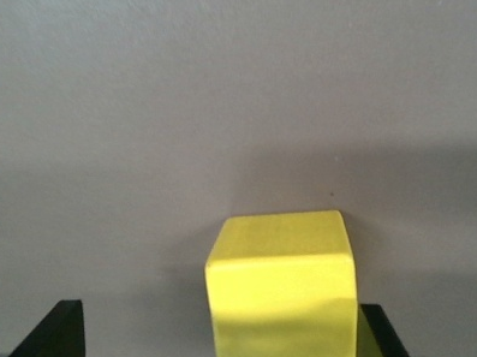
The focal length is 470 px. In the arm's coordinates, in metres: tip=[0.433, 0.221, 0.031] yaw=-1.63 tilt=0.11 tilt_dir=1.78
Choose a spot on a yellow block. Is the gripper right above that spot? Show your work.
Yellow block: at (286, 319)
Spot straight below the gripper: (224, 315)
Gap right in the image ~ 0.022 m
Gap up in the image ~ 0.006 m
Image right, in the arm's axes = (cos(yaw), sin(yaw)) = (cos(-1.63), sin(-1.63)) = (-0.059, -0.998)
Image up, in the arm's axes = (-sin(yaw), cos(yaw)) = (0.998, -0.059)
Move = gap right * image right + gap up * image up = 0.022 * (-0.059, -0.998) + 0.006 * (0.998, -0.059) = (0.005, -0.022) m
New position = tip + move = (0.433, 0.221) + (0.005, -0.022) = (0.438, 0.199) m
Length of the move = sqrt(0.005**2 + (-0.022)**2) = 0.023 m
Lined up (within 0.02 m)? 0.023 >= 0.02, so no
